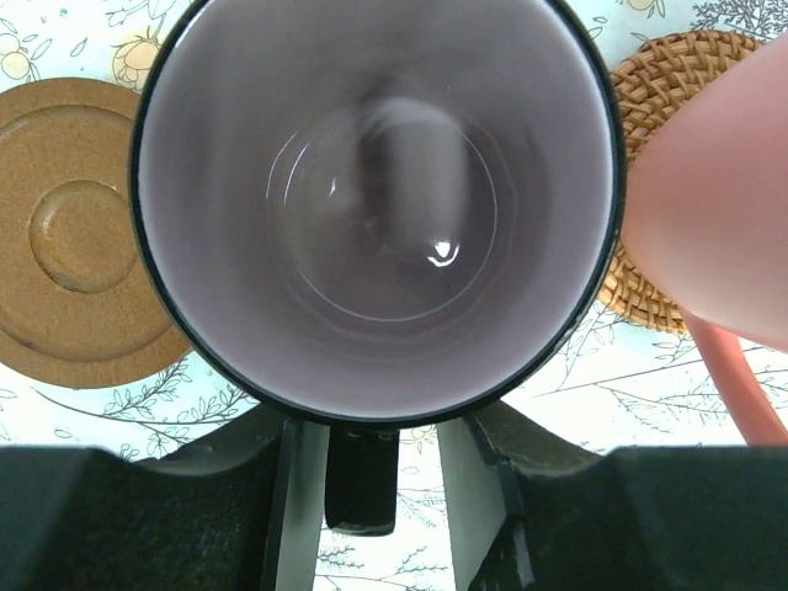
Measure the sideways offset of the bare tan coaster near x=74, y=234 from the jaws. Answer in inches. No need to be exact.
Just about 4 inches to the left.
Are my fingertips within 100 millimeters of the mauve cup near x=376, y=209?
Yep
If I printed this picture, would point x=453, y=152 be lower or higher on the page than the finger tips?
Point x=453, y=152 is higher in the picture.
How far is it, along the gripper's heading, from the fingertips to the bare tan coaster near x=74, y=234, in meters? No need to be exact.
Estimated 0.05 meters.
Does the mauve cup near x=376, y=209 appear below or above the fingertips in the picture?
In the picture, the mauve cup near x=376, y=209 is above the fingertips.
